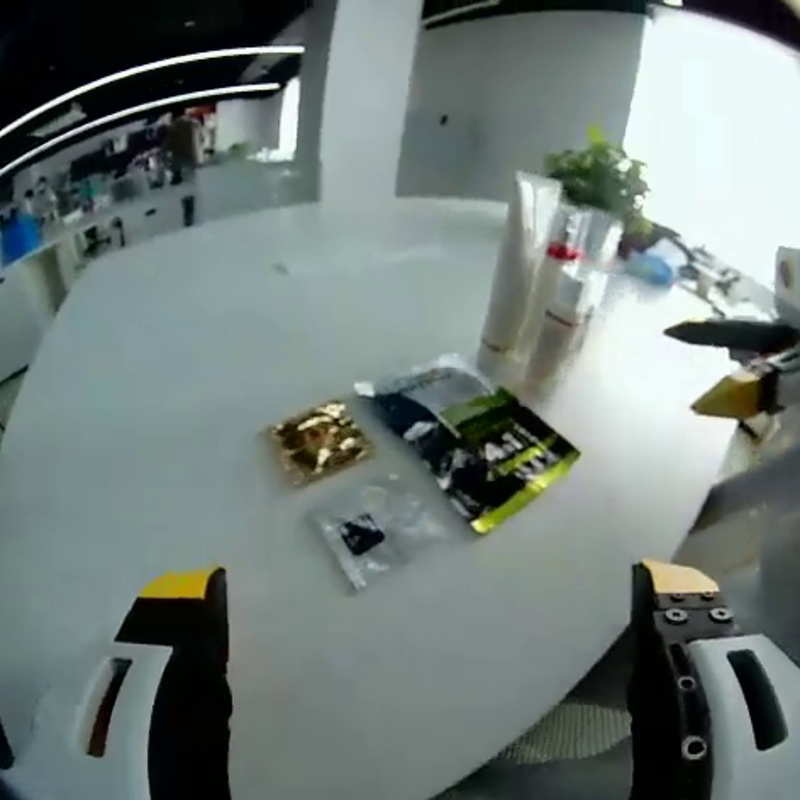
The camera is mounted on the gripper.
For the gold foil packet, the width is 2.5 inches.
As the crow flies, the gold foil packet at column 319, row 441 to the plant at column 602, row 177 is 39.7 inches.
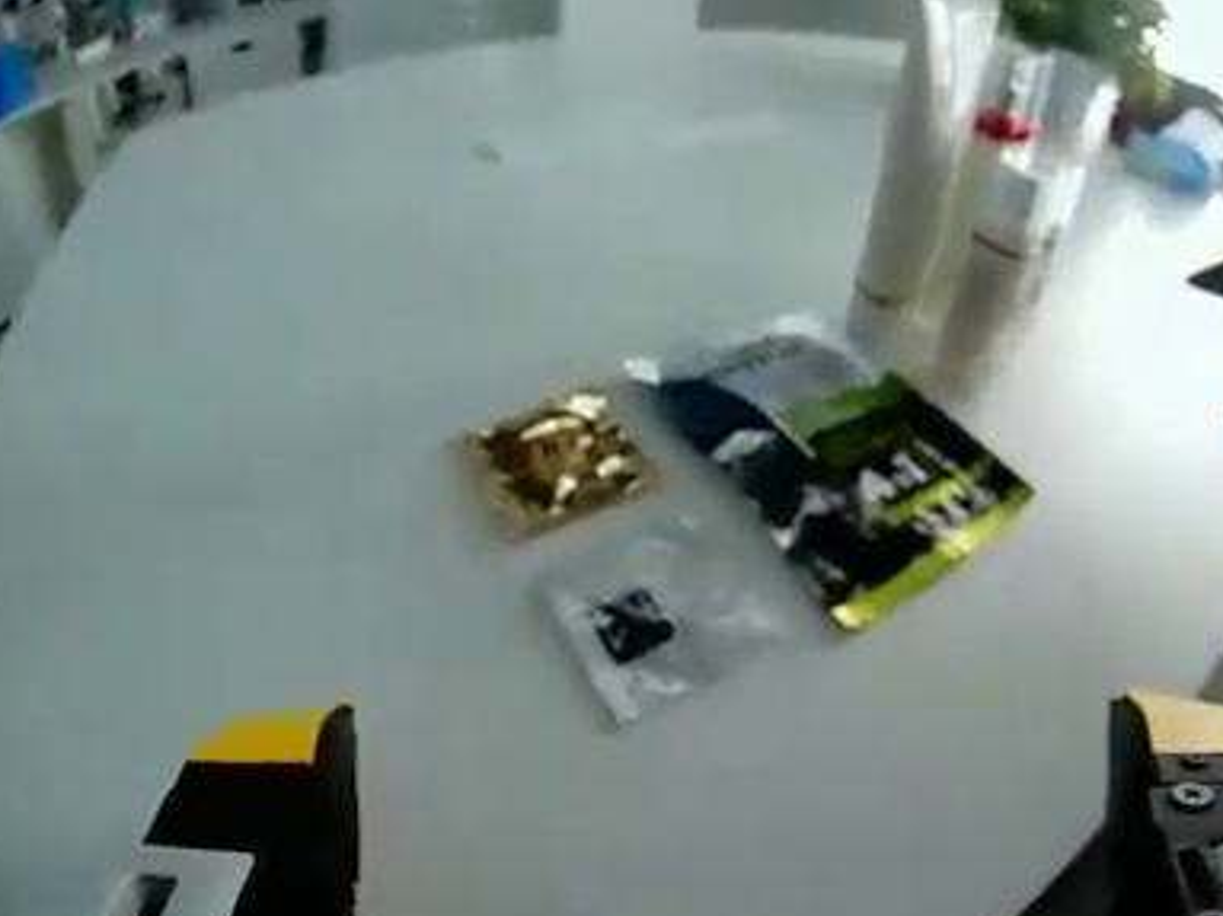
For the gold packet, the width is 2.5 inches.
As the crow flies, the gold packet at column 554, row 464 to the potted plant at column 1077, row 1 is 39.6 inches.
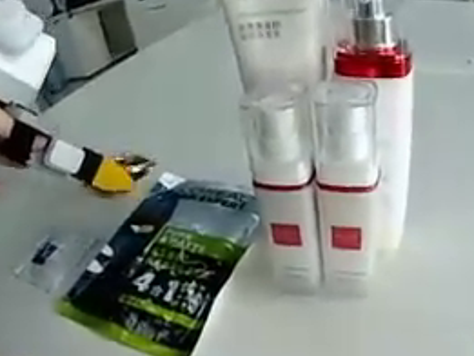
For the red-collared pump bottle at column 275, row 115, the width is 1.1 inches.
